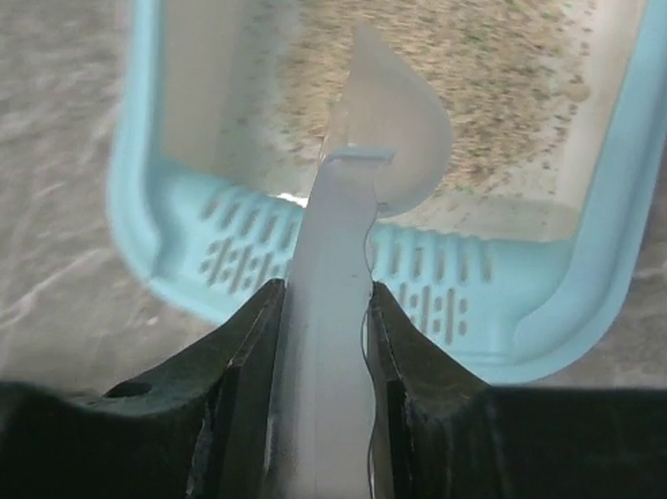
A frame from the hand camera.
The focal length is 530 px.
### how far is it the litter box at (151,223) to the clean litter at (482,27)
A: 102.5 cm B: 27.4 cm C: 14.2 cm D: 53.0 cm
B

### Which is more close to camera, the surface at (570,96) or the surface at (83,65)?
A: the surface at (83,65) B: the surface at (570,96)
B

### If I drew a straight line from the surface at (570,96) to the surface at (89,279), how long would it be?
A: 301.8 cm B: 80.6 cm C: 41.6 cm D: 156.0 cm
C

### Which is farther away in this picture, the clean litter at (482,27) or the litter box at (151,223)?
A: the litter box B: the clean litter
B

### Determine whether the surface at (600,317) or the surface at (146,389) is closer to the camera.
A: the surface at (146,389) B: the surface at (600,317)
A

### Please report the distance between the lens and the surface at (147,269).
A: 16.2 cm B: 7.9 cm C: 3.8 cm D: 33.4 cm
D

